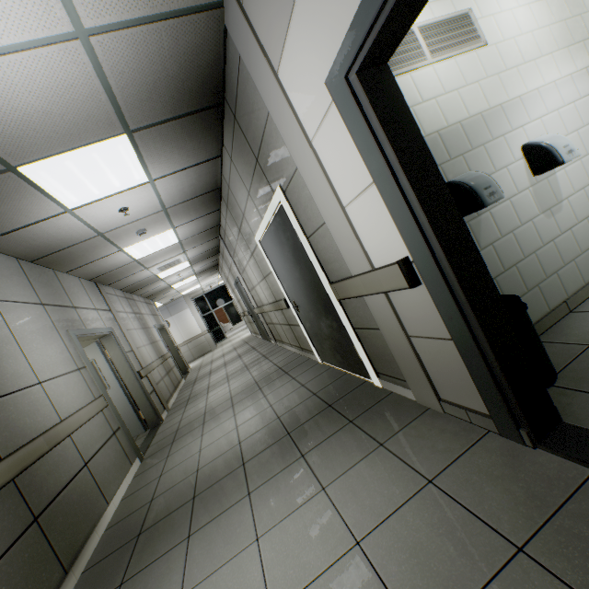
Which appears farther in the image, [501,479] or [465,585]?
[501,479]

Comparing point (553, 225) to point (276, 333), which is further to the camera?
point (276, 333)

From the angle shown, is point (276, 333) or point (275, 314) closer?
point (275, 314)

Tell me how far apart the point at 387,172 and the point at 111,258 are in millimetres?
5671

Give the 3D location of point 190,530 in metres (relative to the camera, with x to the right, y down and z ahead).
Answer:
(-0.79, 1.80, 2.24)

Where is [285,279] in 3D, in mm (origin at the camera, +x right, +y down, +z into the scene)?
(-123, -214, 4141)

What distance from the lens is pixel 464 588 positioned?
1.11 meters

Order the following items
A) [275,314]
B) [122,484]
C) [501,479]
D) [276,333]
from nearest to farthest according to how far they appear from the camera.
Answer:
[501,479]
[122,484]
[275,314]
[276,333]

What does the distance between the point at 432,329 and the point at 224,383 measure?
5697 millimetres

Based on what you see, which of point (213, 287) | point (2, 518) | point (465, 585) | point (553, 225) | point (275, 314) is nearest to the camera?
point (465, 585)

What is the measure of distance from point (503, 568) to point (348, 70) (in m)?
2.19

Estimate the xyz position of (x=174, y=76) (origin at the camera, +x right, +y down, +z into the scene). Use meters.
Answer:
(-1.00, -1.81, 2.46)

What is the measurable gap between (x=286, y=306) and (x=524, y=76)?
12.2 ft

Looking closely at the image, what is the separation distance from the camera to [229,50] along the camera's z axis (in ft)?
7.96

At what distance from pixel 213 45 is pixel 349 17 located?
159 centimetres

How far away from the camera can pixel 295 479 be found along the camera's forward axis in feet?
7.24

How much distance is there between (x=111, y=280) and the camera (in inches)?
270

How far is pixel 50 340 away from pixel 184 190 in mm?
2681

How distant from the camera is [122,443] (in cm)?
413

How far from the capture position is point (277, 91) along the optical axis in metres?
2.02

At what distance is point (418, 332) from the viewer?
1950mm

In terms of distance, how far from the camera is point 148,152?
10.5 ft

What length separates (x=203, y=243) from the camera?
7.78 meters
